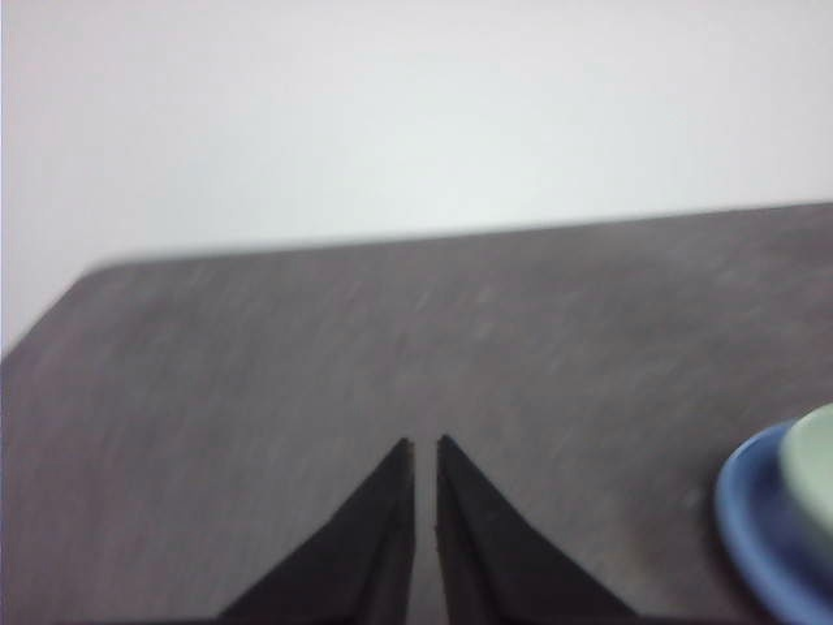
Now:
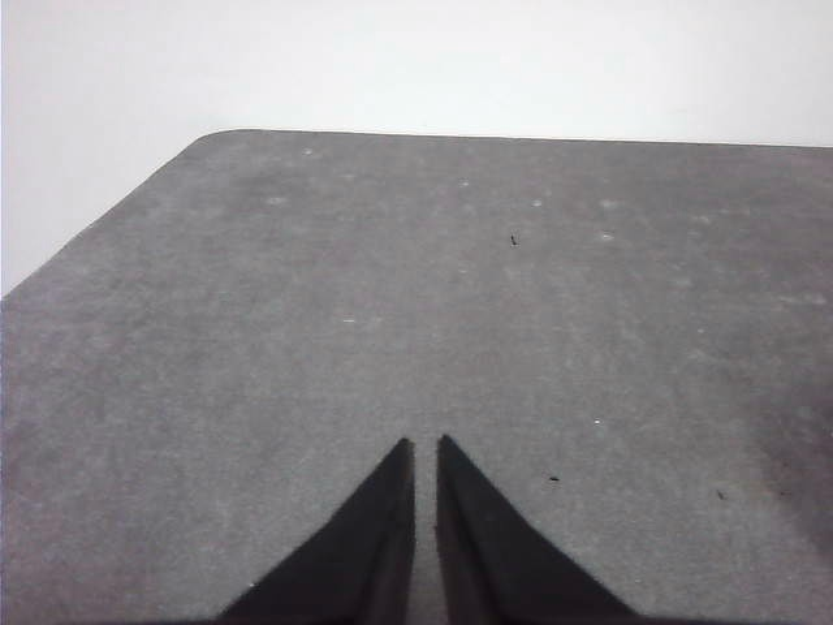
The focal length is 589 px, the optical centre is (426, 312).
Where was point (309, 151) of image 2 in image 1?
[193, 278]
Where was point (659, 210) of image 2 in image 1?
[529, 293]
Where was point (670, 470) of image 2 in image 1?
hidden
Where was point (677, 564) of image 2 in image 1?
out of view
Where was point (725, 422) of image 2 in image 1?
[600, 498]
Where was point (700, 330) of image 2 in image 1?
[573, 409]
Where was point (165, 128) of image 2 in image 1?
[44, 270]
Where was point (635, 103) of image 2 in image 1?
[497, 194]
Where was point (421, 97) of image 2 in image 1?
[301, 210]
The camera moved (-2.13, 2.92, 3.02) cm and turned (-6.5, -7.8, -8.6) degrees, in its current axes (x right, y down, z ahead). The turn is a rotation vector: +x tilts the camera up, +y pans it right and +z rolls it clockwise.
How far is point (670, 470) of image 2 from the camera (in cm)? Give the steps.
In image 1: hidden, so can't triangulate
Estimated depth ≈ 27.5 cm
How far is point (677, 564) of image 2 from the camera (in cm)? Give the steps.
In image 1: out of view, so can't triangulate
Estimated depth ≈ 23.3 cm
